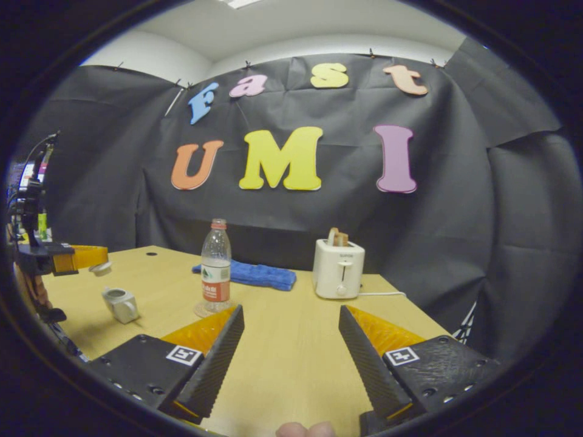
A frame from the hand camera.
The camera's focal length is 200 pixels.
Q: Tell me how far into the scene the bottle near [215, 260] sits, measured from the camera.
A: 36.2 cm
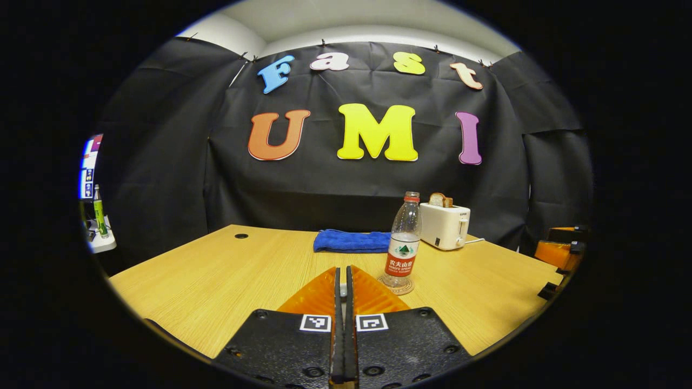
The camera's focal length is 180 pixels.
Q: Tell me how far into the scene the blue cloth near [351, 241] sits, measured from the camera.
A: 54.6 cm
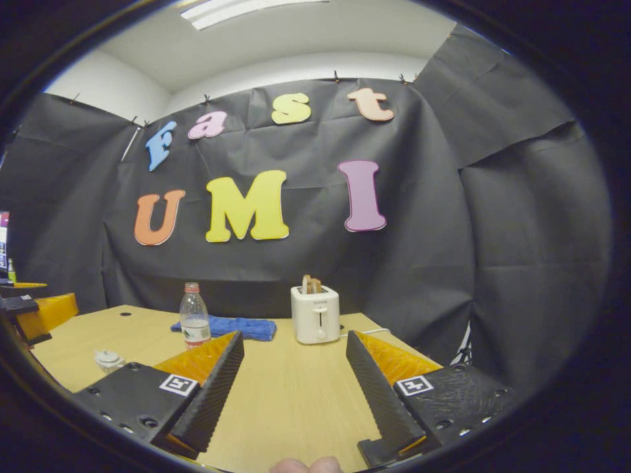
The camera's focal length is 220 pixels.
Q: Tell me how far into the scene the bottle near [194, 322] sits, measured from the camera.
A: 34.4 cm
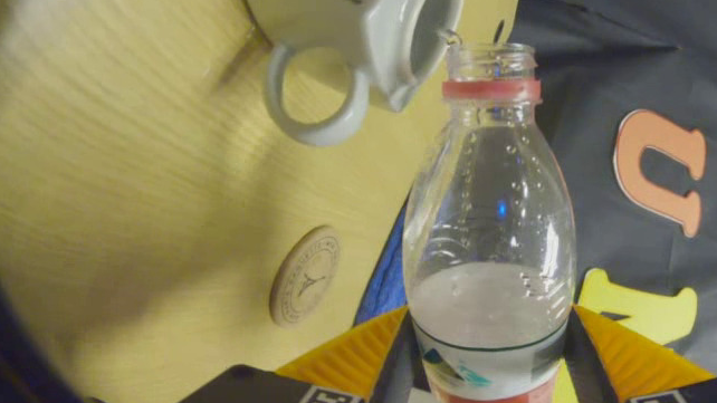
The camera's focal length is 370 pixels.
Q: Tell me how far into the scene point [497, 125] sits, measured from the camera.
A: 9.6 cm
